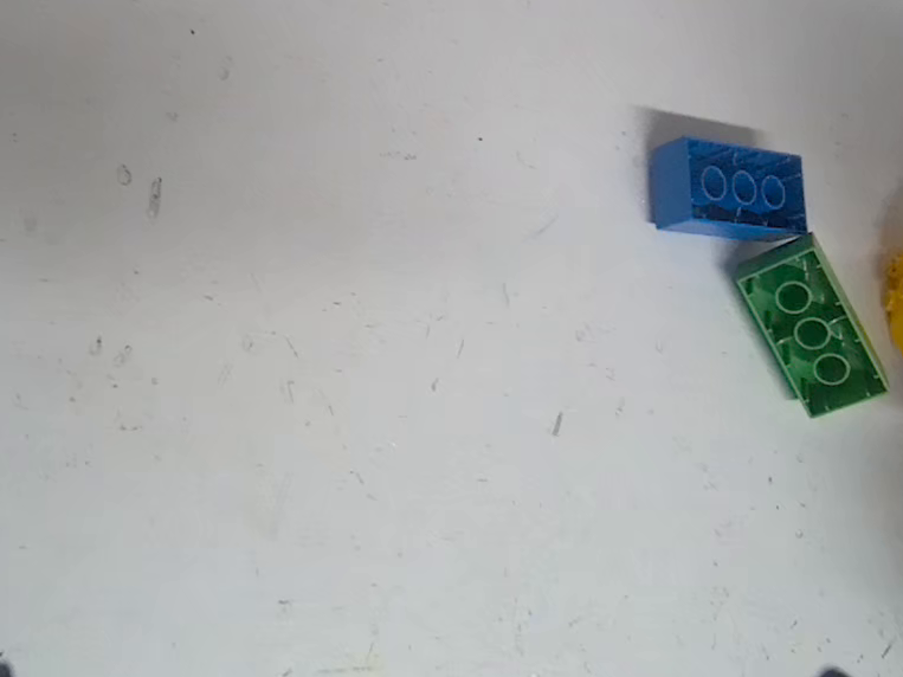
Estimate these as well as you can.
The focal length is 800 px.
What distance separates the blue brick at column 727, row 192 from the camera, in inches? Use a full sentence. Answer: Seen from the camera, the blue brick at column 727, row 192 lies at a depth of 12.3 inches.
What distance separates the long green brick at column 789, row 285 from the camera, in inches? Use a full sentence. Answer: Seen from the camera, the long green brick at column 789, row 285 lies at a depth of 12.8 inches.
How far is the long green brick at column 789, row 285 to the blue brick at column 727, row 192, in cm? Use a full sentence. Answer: The distance separating the long green brick at column 789, row 285 and the blue brick at column 727, row 192 is roughly 4.8 centimeters.
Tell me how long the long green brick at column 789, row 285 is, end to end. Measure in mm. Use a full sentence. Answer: The object referred to as the long green brick at column 789, row 285 is roughly 70 millimeters long.
